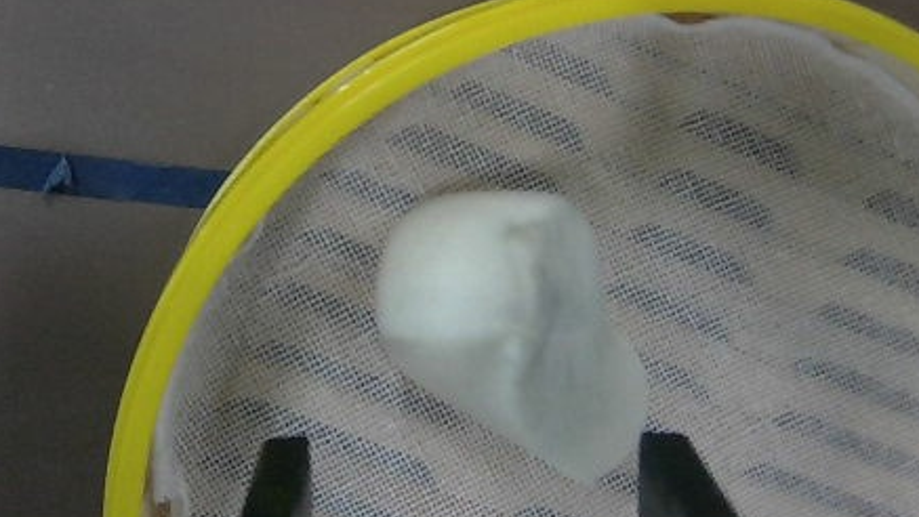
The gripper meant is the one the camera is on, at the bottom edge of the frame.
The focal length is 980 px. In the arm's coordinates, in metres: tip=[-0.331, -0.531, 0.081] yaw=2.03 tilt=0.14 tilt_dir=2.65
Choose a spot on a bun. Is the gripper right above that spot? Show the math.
Bun: pixel (509, 331)
Where the gripper would land: (425, 393)
Offset right in the picture ~ 0.017 m
Offset up in the picture ~ 0.015 m
Picture right, in the arm's axes = (cos(yaw), sin(yaw)) = (cos(2.03), sin(2.03)) = (-0.443, 0.896)
Picture up, in the arm's axes = (-sin(yaw), cos(yaw)) = (-0.896, -0.443)
Move = offset right * picture right + offset up * picture up = 0.017 * (-0.443, 0.896) + 0.015 * (-0.896, -0.443) = (-0.021, 0.009) m
New position = tip + move = (-0.331, -0.531) + (-0.021, 0.009) = (-0.352, -0.522) m
Length of the move = sqrt((-0.021)**2 + 0.009**2) = 0.023 m
Lined up (within 0.02 m)? 0.023 >= 0.02, so no
